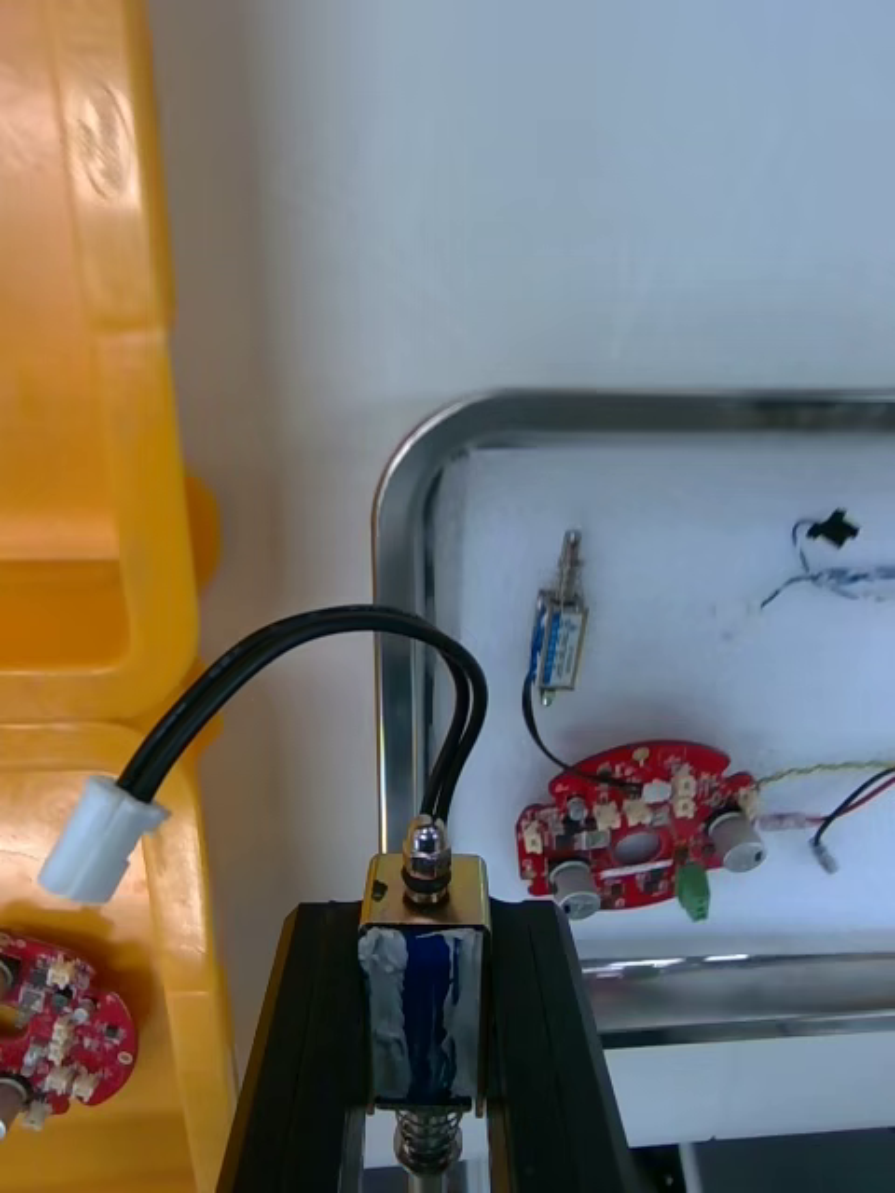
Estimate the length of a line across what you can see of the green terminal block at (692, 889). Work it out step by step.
Actual span ≈ 2.2 cm
Opposite edges: (692, 862), (692, 919)
Span in the image = 919 - 862 = 57 px
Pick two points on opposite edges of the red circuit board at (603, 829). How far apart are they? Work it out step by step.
Actual span ≈ 8.8 cm
Opposite edges: (517, 842), (754, 808)
Span in the image = √((754 - 517)² + (842 - 808)²) = 239 px
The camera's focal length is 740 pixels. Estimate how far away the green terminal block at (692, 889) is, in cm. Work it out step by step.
Depth = focal length · actual span / span in the image = 740 · 2.2 / 57 = 28.6 cm
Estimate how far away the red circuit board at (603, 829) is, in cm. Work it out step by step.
Depth = focal length · actual span / span in the image = 740 · 8.8 / 239 = 27.2 cm
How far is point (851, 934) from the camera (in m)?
0.314
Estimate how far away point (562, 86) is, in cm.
20.0
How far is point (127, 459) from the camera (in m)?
0.160
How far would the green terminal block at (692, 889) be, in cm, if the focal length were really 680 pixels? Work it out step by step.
Depth = focal length · actual span / span in the image = 680 · 2.2 / 57 = 26.2 cm
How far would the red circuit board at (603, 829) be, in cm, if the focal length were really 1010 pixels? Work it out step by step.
Depth = focal length · actual span / span in the image = 1010 · 8.8 / 239 = 37.2 cm
